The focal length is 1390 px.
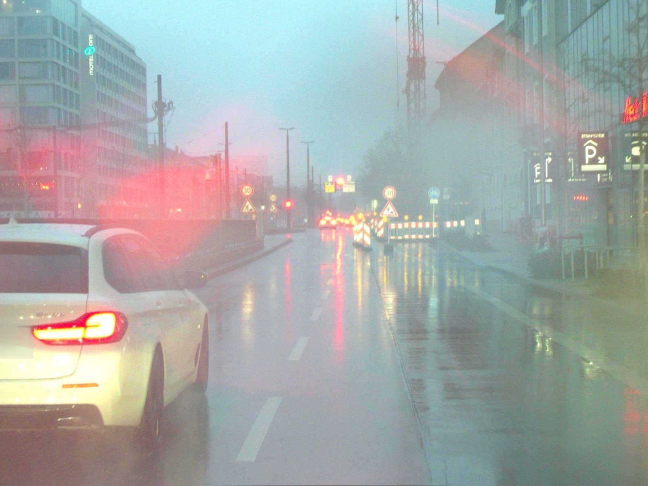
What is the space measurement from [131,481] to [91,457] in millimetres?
243

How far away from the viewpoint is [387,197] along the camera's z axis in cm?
6411

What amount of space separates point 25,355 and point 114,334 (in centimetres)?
49

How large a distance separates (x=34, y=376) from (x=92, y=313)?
0.47 m

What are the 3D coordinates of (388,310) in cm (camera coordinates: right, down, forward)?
(300, 308, 6428)

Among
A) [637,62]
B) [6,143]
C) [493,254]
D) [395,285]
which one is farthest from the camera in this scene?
[395,285]

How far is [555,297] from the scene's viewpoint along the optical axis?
119ft

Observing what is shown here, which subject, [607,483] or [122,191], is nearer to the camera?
[122,191]

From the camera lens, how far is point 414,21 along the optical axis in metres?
63.3

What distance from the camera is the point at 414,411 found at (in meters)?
64.0

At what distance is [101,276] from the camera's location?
24.3 feet

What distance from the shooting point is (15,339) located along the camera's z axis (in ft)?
23.9

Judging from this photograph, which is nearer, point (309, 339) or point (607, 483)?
point (607, 483)

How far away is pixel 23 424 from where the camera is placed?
717 cm

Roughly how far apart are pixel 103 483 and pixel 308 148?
186ft

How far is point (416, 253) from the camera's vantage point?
7790 centimetres

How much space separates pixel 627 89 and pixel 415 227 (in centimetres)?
5115

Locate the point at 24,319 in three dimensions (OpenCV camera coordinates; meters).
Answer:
(-1.57, 0.40, 7.30)

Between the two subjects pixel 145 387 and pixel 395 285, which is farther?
pixel 395 285

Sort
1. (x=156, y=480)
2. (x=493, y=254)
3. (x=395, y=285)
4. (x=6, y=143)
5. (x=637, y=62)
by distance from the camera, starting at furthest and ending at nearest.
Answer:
(x=395, y=285) → (x=493, y=254) → (x=637, y=62) → (x=156, y=480) → (x=6, y=143)

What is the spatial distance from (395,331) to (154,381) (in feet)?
187

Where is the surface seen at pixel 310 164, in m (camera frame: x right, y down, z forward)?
(-0.60, -3.58, 64.00)

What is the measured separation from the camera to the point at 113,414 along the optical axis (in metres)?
7.40
